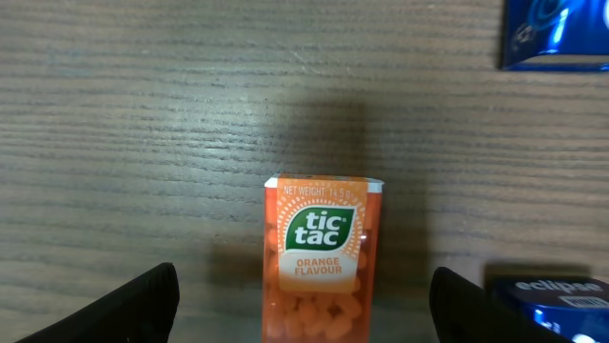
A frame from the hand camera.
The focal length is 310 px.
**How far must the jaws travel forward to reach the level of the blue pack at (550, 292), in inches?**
0.3in.

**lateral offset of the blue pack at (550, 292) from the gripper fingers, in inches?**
3.3in right.

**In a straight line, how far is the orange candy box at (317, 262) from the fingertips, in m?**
0.012m.

